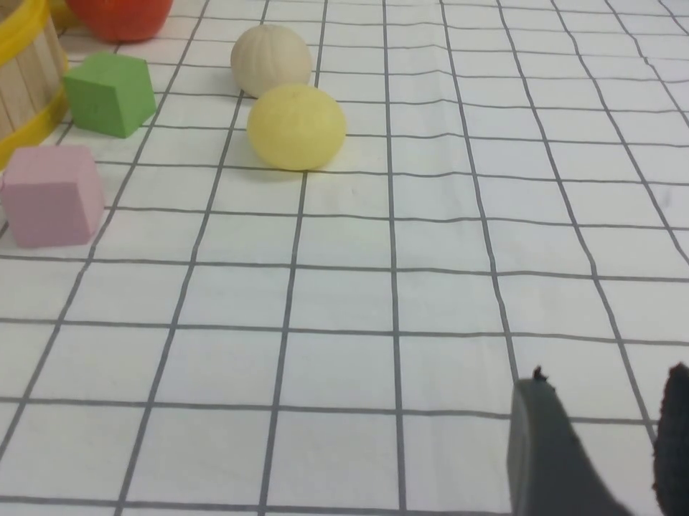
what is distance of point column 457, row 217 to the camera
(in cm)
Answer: 33.9 cm
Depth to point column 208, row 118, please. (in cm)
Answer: 40.8 cm
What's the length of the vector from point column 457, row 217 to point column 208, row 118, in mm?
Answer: 172 mm
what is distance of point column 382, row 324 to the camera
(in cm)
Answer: 28.3 cm
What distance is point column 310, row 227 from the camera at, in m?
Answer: 0.332 m
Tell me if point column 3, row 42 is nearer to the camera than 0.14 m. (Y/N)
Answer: N
